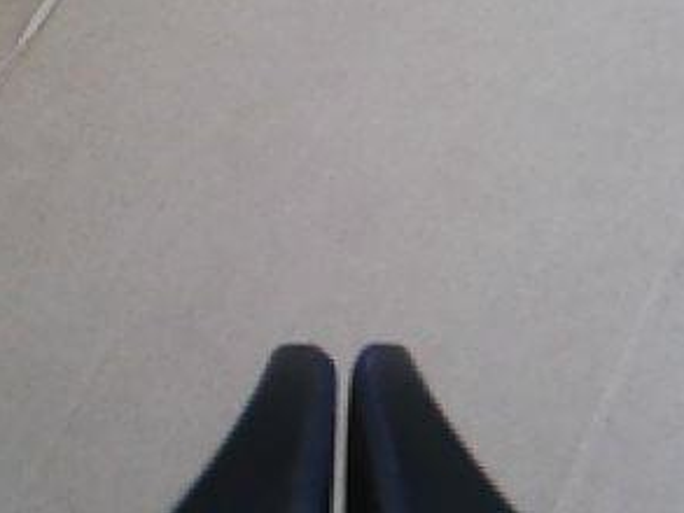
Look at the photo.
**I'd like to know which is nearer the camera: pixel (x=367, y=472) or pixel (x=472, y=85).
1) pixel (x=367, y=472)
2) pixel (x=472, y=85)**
1

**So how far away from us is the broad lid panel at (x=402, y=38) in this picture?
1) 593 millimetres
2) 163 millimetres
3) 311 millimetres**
3

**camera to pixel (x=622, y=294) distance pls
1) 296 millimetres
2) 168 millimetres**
1

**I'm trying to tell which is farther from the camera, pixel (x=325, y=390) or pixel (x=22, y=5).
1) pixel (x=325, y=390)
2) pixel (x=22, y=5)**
2

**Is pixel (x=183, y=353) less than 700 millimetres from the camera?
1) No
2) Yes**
2

